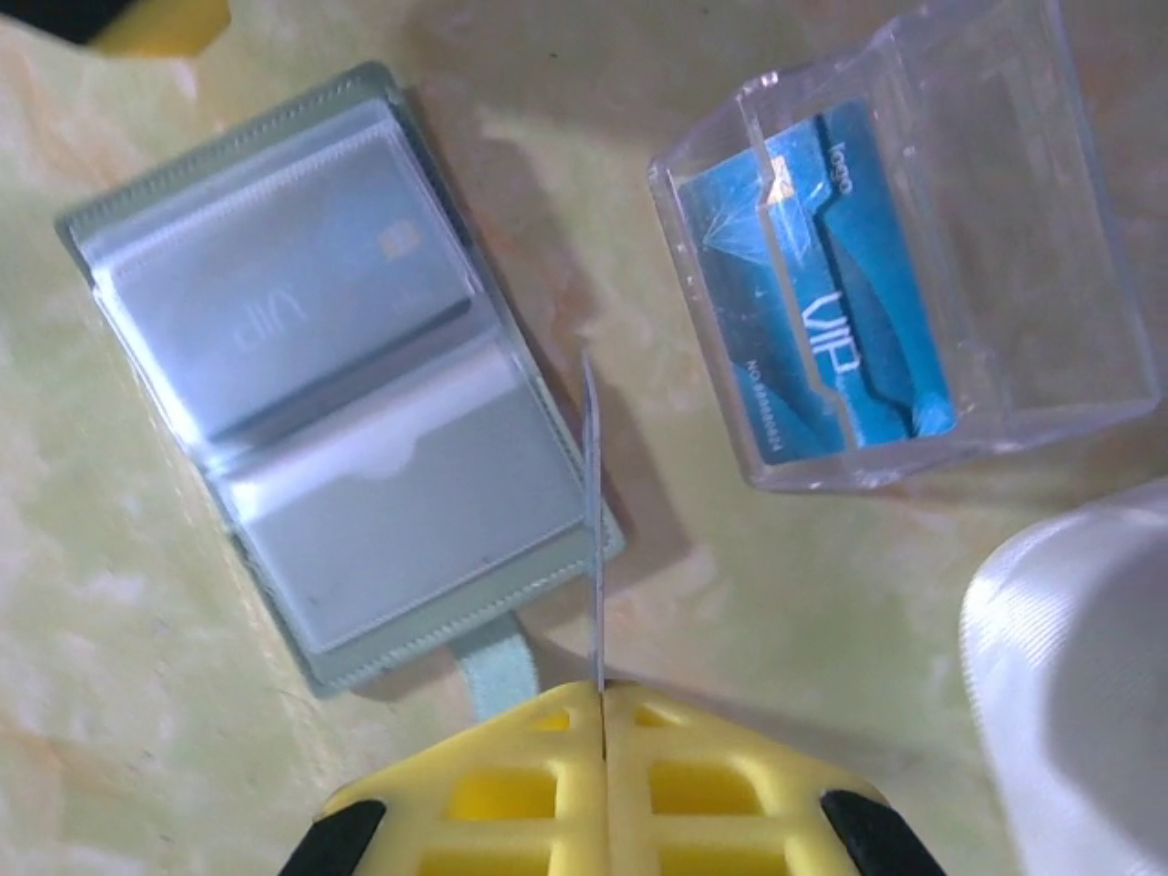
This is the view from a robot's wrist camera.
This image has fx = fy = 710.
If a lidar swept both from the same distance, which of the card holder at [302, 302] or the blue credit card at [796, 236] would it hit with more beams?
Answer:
The card holder.
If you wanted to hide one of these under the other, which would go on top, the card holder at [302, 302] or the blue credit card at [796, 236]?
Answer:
The card holder.
